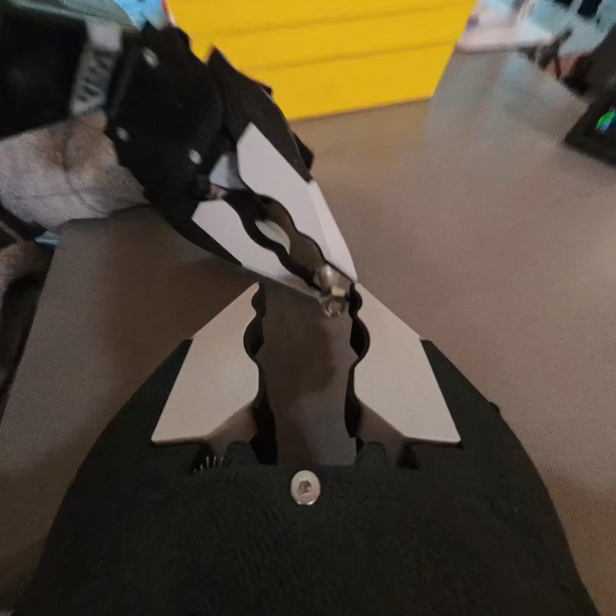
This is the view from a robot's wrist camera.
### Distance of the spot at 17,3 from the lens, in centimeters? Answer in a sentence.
Seen from the camera, the spot at 17,3 lies at a depth of 6.8 centimeters.

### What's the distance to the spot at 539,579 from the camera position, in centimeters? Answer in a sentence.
Along the camera's viewing axis, the spot at 539,579 is 4.1 centimeters out.

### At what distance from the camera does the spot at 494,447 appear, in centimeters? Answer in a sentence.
Looking through the camera, the spot at 494,447 is about 6.0 centimeters away.

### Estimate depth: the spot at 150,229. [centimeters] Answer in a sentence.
The distance from the camera to the spot at 150,229 is 21.8 centimeters.

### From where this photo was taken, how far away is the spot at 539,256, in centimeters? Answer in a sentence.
Seen from the camera, the spot at 539,256 lies at a depth of 20.8 centimeters.

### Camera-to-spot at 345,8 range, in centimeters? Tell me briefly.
The spot at 345,8 sits 22.0 centimeters from the camera.

